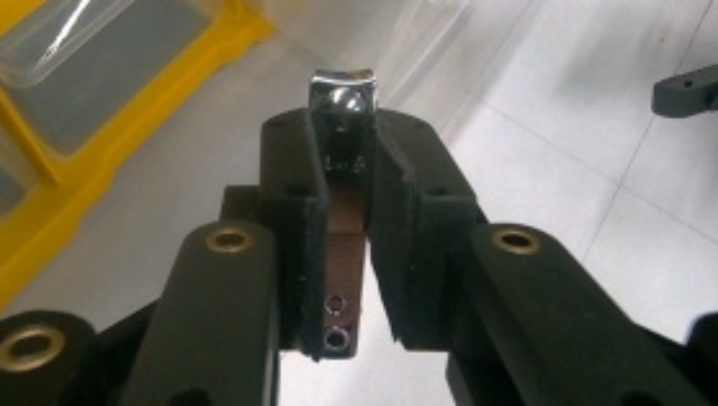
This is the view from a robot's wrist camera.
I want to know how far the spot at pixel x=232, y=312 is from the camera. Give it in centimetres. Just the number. 6.4
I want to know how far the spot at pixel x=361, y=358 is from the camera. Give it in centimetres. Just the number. 24.2
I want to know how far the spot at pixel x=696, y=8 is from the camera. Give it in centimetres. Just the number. 37.6
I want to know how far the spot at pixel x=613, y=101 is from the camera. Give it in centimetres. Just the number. 33.1
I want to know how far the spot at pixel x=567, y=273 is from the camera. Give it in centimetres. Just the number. 7.5
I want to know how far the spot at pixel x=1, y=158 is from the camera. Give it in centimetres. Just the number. 20.3
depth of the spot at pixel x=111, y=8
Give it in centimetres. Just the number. 18.1
